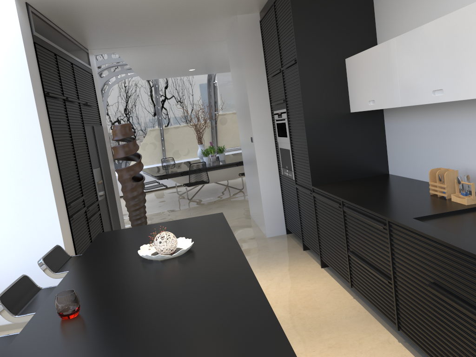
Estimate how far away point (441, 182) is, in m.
2.887
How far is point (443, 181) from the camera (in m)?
2.892
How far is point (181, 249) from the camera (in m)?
2.457
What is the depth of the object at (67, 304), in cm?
176.1
